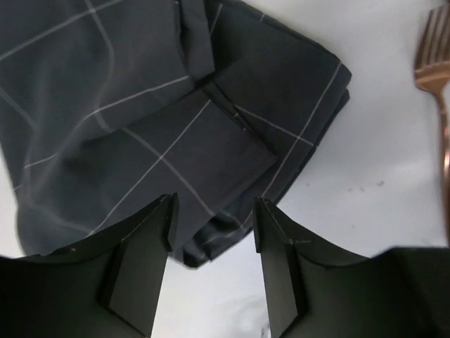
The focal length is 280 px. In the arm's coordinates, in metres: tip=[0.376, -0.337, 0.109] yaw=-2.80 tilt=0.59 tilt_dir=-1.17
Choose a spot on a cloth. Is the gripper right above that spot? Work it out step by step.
Cloth: pixel (121, 115)
Going straight down, the gripper lands at: (222, 161)
Offset right in the image ≈ -0.064 m
Offset up in the image ≈ 0.041 m
Image right, in the arm's axes = (cos(yaw), sin(yaw)) = (cos(-2.80), sin(-2.80)) = (-0.942, -0.335)
Image up, in the arm's axes = (-sin(yaw), cos(yaw)) = (0.335, -0.942)
Move = offset right * image right + offset up * image up = -0.064 * (-0.942, -0.335) + 0.041 * (0.335, -0.942) = (0.074, -0.017) m
Target = tip + move = (0.376, -0.337) + (0.074, -0.017) = (0.450, -0.354) m
Length of the move = sqrt(0.074^2 + (-0.017)^2) = 0.076 m
Lined up (within 0.02 m)? 0.076 >= 0.02, so no
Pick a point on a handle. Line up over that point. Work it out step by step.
Handle: pixel (441, 102)
Going straight down, the gripper lands at: (222, 161)
Offset right in the image ≈ 0.173 m
Offset up in the image ≈ 0.049 m
Image right, in the arm's axes = (cos(yaw), sin(yaw)) = (cos(-2.80), sin(-2.80)) = (-0.942, -0.335)
Image up, in the arm's axes = (-sin(yaw), cos(yaw)) = (0.335, -0.942)
Move = offset right * image right + offset up * image up = 0.173 * (-0.942, -0.335) + 0.049 * (0.335, -0.942) = (-0.147, -0.104) m
Target = tip + move = (0.376, -0.337) + (-0.147, -0.104) = (0.229, -0.441) m
Length of the move = sqrt((-0.147)^2 + (-0.104)^2) = 0.180 m
Lined up already (within 0.02 m)? 0.180 >= 0.02, so no
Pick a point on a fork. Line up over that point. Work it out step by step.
Fork: pixel (432, 65)
Going straight down, the gripper lands at: (222, 161)
Offset right in the image ≈ 0.160 m
Offset up in the image ≈ 0.077 m
Image right, in the arm's axes = (cos(yaw), sin(yaw)) = (cos(-2.80), sin(-2.80)) = (-0.942, -0.335)
Image up, in the arm's axes = (-sin(yaw), cos(yaw)) = (0.335, -0.942)
Move = offset right * image right + offset up * image up = 0.160 * (-0.942, -0.335) + 0.077 * (0.335, -0.942) = (-0.125, -0.126) m
Target = tip + move = (0.376, -0.337) + (-0.125, -0.126) = (0.251, -0.463) m
Length of the move = sqrt((-0.125)^2 + (-0.126)^2) = 0.177 m
Lined up already (within 0.02 m)? 0.177 >= 0.02, so no
